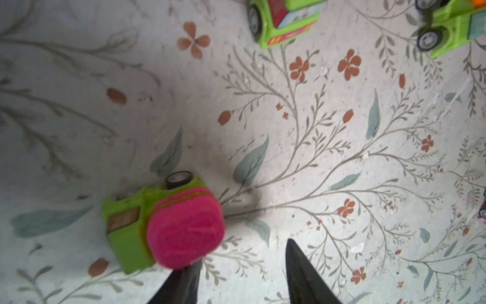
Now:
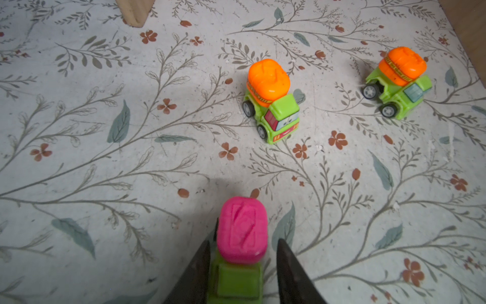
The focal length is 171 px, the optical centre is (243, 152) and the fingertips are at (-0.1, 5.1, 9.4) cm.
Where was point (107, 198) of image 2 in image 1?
out of view
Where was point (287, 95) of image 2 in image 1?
out of view
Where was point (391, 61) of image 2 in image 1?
out of view
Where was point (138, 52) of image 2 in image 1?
out of view
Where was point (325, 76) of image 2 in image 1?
out of view
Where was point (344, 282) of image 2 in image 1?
[291, 211]
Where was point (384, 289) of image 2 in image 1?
[320, 218]
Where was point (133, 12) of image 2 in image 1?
out of view
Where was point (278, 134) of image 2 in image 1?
[279, 35]
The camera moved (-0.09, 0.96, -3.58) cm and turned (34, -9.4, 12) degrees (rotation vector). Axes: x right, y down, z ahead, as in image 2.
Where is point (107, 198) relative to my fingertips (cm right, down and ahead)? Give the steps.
Same point in image 1: out of view, so can't triangulate
Depth ~ 11.1 cm
Right of the camera ~ -8.9 cm
Down from the camera ~ 2.8 cm
Offset = (right, down, depth) - fingertips = (-8.9, 2.8, 11.1) - (-0.1, 5.1, 9.4) = (-8.8, -2.3, 1.7) cm
Between the fingers? no
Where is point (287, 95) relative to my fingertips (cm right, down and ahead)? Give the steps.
Same point in image 1: out of view, so can't triangulate
Depth ~ 11.7 cm
Right of the camera ~ 3.0 cm
Down from the camera ~ -3.6 cm
Offset = (right, down, depth) - fingertips = (3.0, -3.6, 11.7) - (-0.1, 5.1, 9.4) = (3.1, -8.7, 2.3) cm
Between the fingers? no
